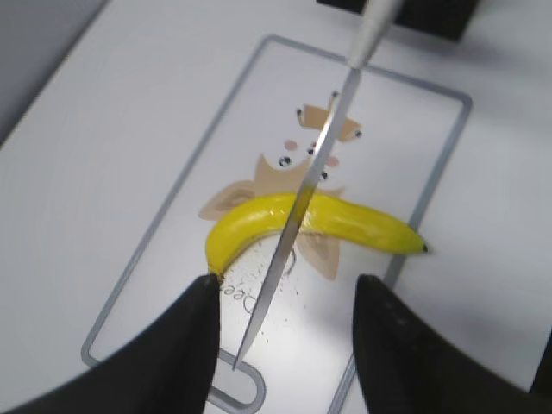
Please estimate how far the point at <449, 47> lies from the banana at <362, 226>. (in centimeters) 20.9 cm
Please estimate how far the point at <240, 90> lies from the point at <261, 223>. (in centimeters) 16.5 cm
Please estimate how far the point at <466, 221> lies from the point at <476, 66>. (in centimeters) 15.3 cm
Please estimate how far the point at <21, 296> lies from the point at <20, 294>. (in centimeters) 0.3 cm
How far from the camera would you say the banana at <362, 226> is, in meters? 0.355 m
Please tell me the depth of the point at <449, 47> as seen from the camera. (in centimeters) 42.1 cm
